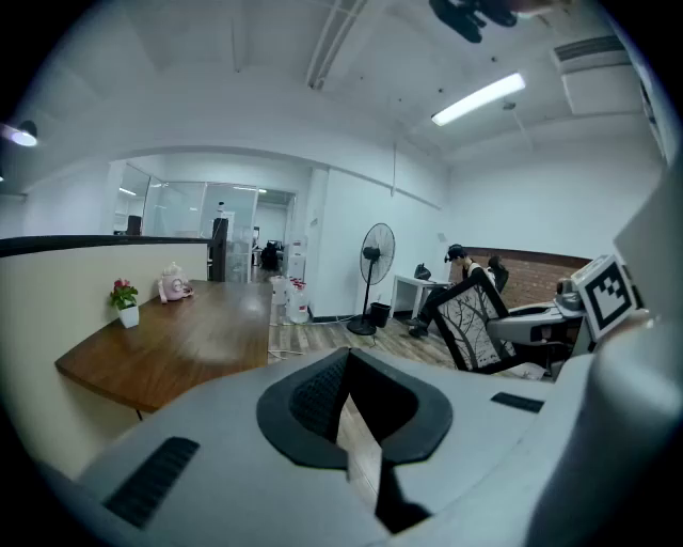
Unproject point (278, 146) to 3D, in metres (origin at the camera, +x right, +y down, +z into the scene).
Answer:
(-0.856, -1.562, 1.624)

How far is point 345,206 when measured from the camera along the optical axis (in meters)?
2.081

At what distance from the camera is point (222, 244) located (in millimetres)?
1607

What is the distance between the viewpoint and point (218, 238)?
61.55 inches

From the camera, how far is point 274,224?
13.335 feet

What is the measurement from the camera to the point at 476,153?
82.29 inches

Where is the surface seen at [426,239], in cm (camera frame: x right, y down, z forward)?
(147.1, -57.6, 274.0)

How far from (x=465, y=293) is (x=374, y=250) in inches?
69.40

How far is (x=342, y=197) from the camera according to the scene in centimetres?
204.6

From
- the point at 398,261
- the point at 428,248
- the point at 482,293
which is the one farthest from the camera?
the point at 428,248

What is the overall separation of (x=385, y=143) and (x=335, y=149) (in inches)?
35.91

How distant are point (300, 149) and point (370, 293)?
88.53 inches

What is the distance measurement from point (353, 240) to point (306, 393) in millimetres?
2189

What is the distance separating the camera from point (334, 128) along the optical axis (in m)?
1.830

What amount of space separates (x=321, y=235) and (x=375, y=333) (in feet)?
4.851

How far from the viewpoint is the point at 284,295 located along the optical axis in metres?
2.626

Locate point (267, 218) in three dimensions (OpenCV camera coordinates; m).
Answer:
(-2.128, -1.424, 3.955)

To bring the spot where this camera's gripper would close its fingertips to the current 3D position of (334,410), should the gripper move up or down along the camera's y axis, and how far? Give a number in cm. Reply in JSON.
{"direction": "down", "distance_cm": 3.4}

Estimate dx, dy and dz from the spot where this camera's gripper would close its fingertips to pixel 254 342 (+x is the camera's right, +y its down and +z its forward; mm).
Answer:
(-282, 160, 308)

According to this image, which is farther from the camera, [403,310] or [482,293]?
[403,310]

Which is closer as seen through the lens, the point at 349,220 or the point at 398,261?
the point at 349,220

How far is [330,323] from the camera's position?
2219 millimetres

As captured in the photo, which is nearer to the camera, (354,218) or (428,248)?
(354,218)

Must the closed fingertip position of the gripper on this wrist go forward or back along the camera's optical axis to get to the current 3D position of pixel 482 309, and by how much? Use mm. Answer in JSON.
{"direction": "forward", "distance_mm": 81}

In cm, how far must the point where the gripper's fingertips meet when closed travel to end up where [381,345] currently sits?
191.3

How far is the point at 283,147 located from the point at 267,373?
93.57 inches

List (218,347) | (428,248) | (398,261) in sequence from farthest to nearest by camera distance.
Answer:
(428,248) > (398,261) > (218,347)
